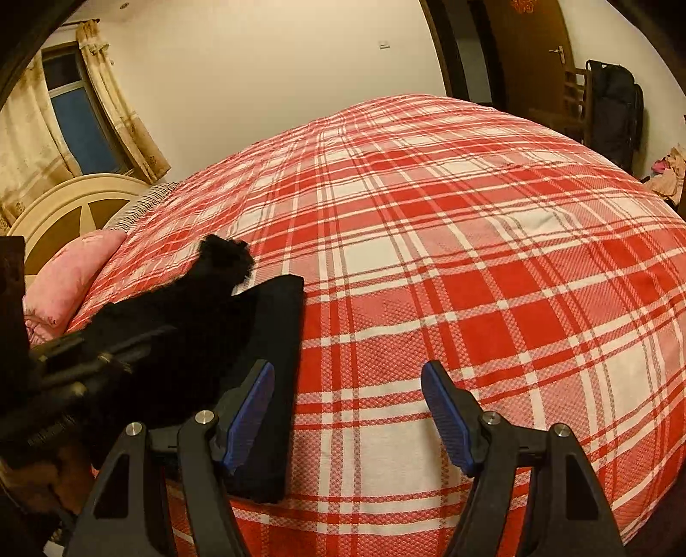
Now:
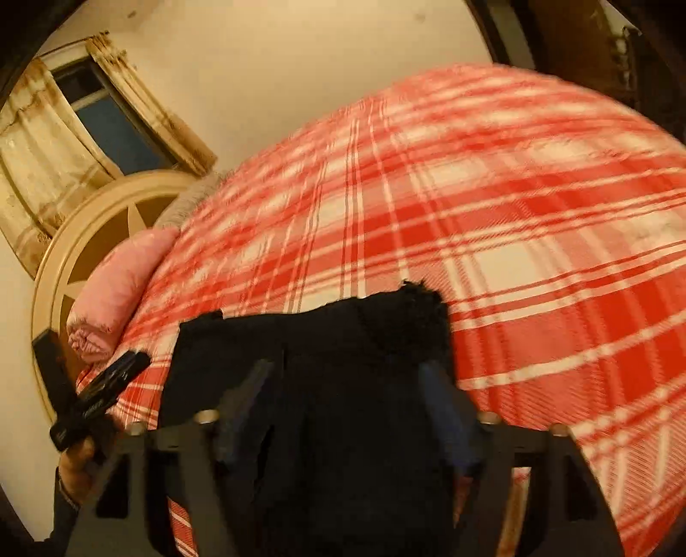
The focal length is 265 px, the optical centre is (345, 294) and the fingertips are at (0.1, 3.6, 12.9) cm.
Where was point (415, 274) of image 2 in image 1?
[293, 263]
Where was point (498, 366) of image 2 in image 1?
[342, 329]
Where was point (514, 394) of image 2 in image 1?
[353, 350]
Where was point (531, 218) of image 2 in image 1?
[403, 219]
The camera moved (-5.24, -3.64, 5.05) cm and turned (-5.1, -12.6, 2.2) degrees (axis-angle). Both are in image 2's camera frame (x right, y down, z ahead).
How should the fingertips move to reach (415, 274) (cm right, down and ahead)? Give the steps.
Match in image 1: (293, 263)
Lens distortion: small
Corrected for the turn = (293, 263) rotated by (5.1, 12.6, -2.2) degrees = (350, 240)
Shift in x = 350 − 415 = -65 px
Pixels from centre = 350 − 345 = 5 px
Depth = (focal length × move right − pixels from centre × move ahead) / shift = (265 × (-5.24) − 5 × 5.05) / (-65) = (-1388.6 − 25.25) / (-65) = -1413.85 / (-65) = 21.8 cm
Right of the camera ≈ 5.9 cm
Down from the camera ≈ -1.7 cm
From the fingertips = (right, down, depth) − fingertips = (5.9, -1.7, 21.8) − (0.1, 3.6, 12.9) = (5.8, -5.3, 8.9) cm
Would the fingertips close on that exact spot? no
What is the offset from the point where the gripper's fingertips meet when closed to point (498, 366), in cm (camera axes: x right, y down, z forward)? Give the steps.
Match in image 1: (342, 329)
Lens distortion: too large to triangulate
Depth ≈ 13.6 cm
Right of the camera ≈ 9.2 cm
Down from the camera ≈ 4.3 cm
From the fingertips = (right, down, depth) − fingertips = (9.2, 4.3, 13.6) − (0.1, 3.6, 12.9) = (9.1, 0.7, 0.7) cm
Would the fingertips close on that exact spot? no
